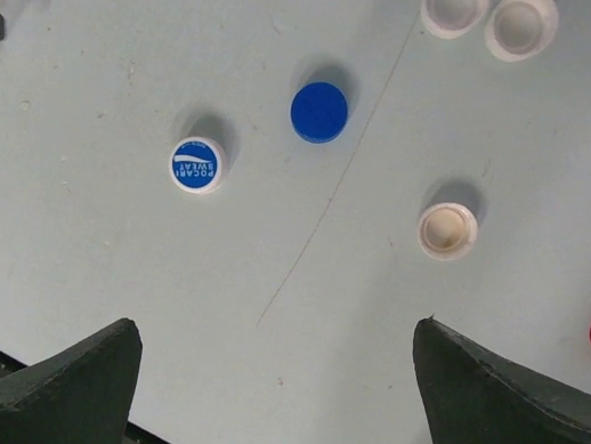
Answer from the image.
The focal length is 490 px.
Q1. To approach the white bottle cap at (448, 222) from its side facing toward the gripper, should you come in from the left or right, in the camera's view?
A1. left

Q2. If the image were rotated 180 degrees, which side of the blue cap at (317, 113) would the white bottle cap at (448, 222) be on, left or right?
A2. left

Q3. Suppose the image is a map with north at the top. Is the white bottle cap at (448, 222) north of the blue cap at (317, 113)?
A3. no

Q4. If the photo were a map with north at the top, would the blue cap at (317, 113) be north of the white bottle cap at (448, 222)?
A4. yes

